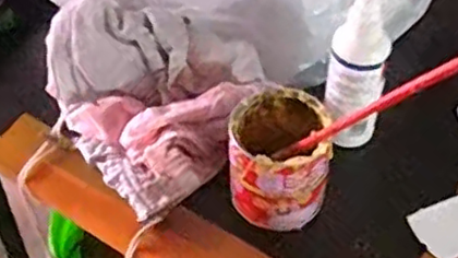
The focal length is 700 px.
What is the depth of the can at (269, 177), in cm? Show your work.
Edges: (280, 87), (280, 231)
Real size ≈ 9.3 cm
Size in the image = 231 − 87 = 144 px
Distance from the camera = focal length × real size / size in the image = 700 × 9.3 / 144 = 45.2 cm
